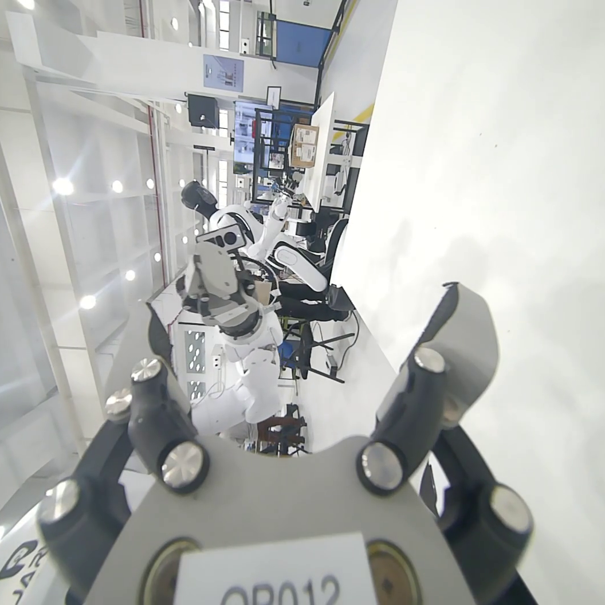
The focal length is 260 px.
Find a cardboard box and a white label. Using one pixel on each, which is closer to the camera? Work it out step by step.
Cardboard box: pixel (303, 137), depth ≈ 161.9 cm
White label: pixel (326, 570), depth ≈ 4.2 cm
Depths: 4.2 < 161.9
Answer: white label
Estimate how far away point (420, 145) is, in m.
0.34
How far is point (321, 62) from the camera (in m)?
4.11
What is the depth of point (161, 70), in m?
4.19
